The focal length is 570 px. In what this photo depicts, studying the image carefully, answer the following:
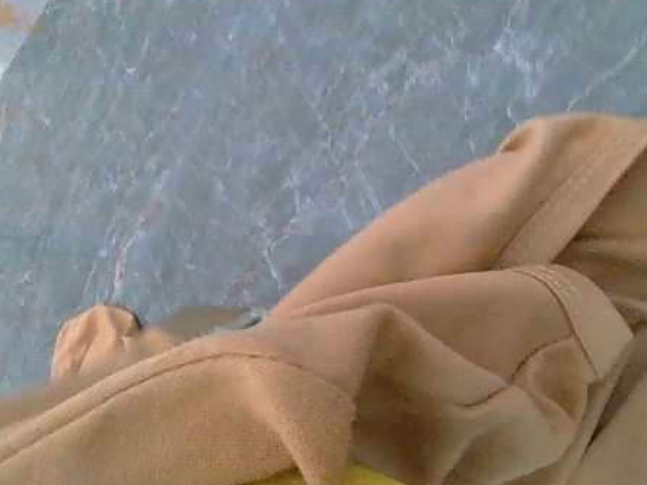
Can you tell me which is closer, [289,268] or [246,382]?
[246,382]

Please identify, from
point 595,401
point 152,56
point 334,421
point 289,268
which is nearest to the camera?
point 334,421

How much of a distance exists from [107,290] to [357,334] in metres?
0.351

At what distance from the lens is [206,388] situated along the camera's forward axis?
8.2cm

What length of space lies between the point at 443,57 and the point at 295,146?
0.282 ft

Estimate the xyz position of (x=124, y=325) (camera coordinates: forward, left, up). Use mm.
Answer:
(365, 128, -54)

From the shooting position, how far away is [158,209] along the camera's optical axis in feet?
1.193

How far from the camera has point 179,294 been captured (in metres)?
0.341

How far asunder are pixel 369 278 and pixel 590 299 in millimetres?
58

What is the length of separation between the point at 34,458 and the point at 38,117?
0.498 m

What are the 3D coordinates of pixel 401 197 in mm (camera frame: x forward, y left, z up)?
(236, -32, 18)

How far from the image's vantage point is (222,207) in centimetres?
31.8

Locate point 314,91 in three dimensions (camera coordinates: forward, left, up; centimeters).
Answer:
(27.7, 0.4, 7.2)

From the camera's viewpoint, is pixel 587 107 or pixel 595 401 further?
pixel 587 107

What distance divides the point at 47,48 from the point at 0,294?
234 mm

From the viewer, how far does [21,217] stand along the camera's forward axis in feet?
1.717

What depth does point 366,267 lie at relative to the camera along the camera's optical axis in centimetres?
15.1

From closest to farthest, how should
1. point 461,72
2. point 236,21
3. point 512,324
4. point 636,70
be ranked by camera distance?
point 512,324 → point 636,70 → point 461,72 → point 236,21

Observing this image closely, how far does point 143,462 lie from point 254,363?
0.84 inches

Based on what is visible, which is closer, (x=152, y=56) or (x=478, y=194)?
(x=478, y=194)

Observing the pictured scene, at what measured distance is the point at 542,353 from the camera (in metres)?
0.142

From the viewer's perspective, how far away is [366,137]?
0.252 metres

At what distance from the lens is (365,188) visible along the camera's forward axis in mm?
250
